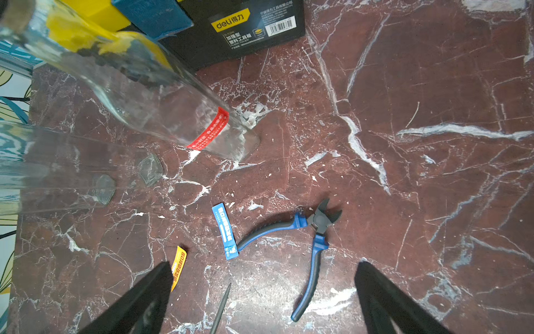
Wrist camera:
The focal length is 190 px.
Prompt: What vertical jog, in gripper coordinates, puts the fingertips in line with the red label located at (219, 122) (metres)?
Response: Up 0.040 m.

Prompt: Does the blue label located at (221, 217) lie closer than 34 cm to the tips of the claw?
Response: Yes.

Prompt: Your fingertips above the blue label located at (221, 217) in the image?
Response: No.

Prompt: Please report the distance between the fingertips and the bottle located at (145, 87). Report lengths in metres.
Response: 0.129 m.

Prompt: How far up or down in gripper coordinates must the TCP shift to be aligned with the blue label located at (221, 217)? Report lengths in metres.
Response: Down 0.120 m.

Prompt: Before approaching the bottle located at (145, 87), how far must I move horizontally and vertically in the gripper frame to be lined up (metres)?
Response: Left 0.079 m and up 0.075 m.

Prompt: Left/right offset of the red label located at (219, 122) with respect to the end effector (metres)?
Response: Left 0.043 m.

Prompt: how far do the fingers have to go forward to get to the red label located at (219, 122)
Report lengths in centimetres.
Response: 12.1 cm.

